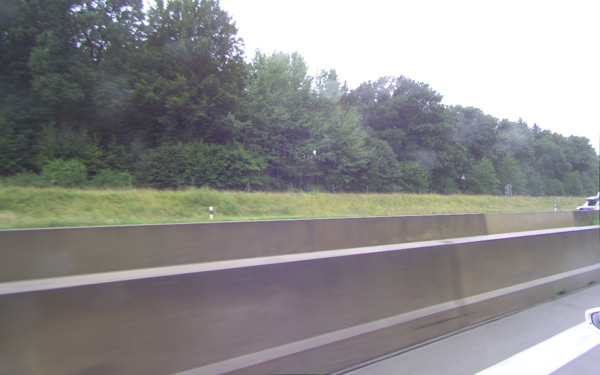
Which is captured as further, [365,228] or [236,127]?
[236,127]

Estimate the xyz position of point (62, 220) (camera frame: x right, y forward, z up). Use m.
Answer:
(-12.74, 16.35, -1.55)

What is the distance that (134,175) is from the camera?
34.0 m

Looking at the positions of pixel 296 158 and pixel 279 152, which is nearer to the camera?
pixel 296 158

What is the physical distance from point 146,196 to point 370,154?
3521cm

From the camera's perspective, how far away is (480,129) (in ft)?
249

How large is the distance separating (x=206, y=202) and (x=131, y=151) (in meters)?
17.8

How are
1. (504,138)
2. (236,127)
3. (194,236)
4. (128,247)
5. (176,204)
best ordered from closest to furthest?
(128,247), (194,236), (176,204), (236,127), (504,138)

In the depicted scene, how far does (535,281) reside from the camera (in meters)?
4.36

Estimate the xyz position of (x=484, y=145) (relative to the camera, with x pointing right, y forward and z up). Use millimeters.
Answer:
(46252, 78069, 10883)

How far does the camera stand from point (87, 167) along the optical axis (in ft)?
111

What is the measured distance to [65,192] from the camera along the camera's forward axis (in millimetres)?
21919

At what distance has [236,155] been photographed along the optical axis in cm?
3814

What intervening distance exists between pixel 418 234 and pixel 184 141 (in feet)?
122

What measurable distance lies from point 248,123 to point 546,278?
4133 centimetres

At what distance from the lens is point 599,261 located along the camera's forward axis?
18.2 feet

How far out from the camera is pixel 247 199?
2832 centimetres

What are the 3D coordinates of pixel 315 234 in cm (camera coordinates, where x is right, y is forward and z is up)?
(26, 603, -85)

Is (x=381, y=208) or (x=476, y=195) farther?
(x=476, y=195)

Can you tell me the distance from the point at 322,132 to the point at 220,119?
14093 millimetres

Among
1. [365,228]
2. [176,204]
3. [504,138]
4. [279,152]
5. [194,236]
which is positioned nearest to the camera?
[194,236]

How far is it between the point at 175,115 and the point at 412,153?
142 ft

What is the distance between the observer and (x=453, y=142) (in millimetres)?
60607
